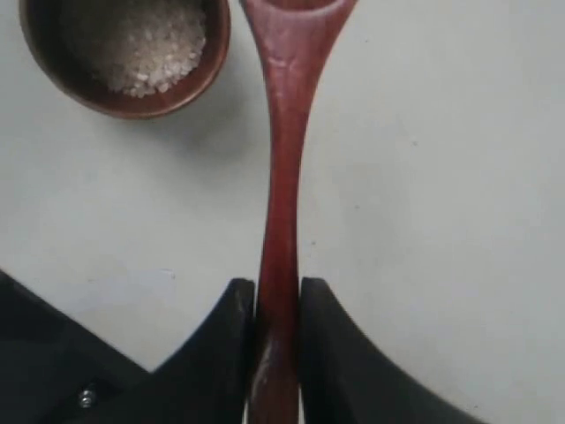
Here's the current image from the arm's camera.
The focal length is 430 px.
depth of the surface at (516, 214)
331mm
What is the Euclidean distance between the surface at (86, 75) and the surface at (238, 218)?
118mm
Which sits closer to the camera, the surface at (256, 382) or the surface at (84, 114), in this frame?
the surface at (256, 382)
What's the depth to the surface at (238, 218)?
267mm
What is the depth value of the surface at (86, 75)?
188mm
